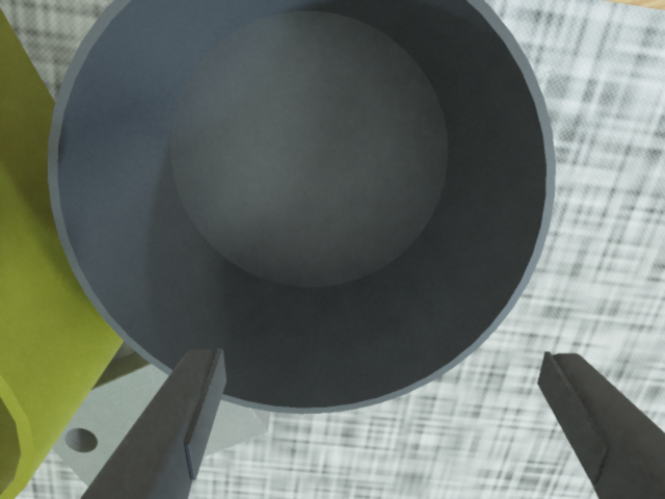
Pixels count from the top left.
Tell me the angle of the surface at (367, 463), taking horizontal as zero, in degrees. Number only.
0
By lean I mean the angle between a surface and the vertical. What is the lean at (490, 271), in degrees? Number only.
4
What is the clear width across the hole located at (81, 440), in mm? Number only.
14
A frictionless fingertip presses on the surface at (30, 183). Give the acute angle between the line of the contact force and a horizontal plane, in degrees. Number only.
0
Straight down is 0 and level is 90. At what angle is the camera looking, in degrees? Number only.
23
